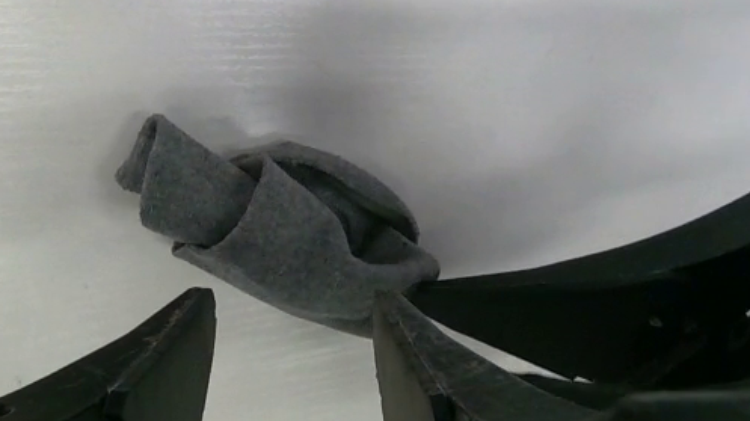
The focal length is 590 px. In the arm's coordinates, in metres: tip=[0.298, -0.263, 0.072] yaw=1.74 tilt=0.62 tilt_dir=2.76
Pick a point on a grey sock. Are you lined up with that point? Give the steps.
Grey sock: pixel (285, 221)
Spot straight below the gripper: (261, 258)
Error right in the picture: about 0.009 m
Error up in the picture: about 0.010 m
Picture right, in the arm's axes = (cos(yaw), sin(yaw)) = (cos(1.74), sin(1.74)) = (-0.168, 0.986)
Picture up, in the arm's axes = (-sin(yaw), cos(yaw)) = (-0.986, -0.168)
Move = error right * picture right + error up * picture up = 0.009 * (-0.168, 0.986) + 0.010 * (-0.986, -0.168) = (-0.011, 0.007) m
New position = tip + move = (0.298, -0.263) + (-0.011, 0.007) = (0.287, -0.256) m
Distance to move = sqrt((-0.011)^2 + 0.007^2) = 0.013 m
Lined up (within 0.02 m)? 0.013 < 0.02, so yes
